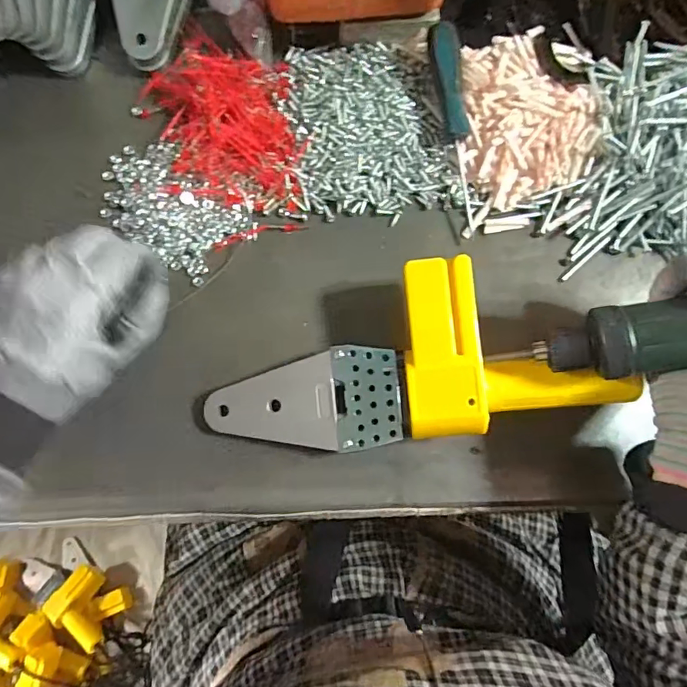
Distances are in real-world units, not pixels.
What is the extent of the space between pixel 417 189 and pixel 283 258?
11.7 centimetres

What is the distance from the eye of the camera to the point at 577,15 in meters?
0.386

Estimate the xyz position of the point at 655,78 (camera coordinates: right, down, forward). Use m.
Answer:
(0.242, -0.205, 0.382)

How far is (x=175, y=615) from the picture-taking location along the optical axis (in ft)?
1.538

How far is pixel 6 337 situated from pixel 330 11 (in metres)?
0.304

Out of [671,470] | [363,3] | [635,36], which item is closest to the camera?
[671,470]

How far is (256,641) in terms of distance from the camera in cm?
37.7

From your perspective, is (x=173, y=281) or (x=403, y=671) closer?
(x=403, y=671)

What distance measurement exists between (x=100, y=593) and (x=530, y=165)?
116.8 cm

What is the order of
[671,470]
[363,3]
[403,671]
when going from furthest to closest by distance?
1. [363,3]
2. [671,470]
3. [403,671]

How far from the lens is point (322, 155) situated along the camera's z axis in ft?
1.221

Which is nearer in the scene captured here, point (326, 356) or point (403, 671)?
point (403, 671)

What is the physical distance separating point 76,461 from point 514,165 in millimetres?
367

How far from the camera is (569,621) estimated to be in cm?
42.4

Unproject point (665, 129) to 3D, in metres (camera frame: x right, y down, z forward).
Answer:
(0.239, -0.159, 0.366)

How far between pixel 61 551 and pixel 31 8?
1109mm

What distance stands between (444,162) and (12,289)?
298mm

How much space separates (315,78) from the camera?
37.6 cm

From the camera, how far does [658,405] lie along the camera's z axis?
11.16 inches

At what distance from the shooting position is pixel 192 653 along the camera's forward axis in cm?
41.9

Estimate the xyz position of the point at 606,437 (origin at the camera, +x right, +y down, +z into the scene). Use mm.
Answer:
(188, 68, 353)

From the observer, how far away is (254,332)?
0.359 meters

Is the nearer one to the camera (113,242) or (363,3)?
(113,242)
